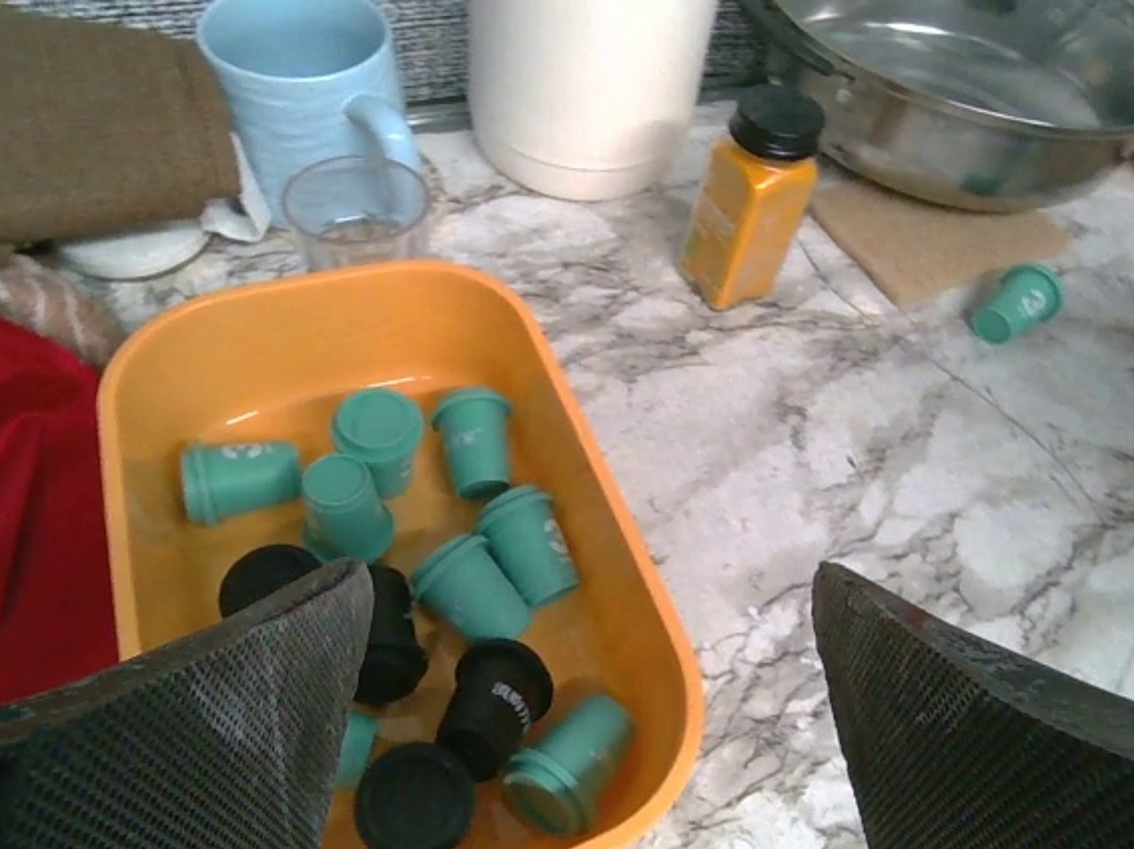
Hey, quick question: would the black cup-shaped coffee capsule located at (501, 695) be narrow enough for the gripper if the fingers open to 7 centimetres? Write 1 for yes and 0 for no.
1

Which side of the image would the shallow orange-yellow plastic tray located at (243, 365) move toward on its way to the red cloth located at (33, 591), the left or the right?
left

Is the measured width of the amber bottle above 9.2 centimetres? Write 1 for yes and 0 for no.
0

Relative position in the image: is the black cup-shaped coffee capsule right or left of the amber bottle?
left

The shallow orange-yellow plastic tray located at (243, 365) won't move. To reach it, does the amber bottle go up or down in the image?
down

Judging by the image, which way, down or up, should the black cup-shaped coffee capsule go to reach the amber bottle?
up

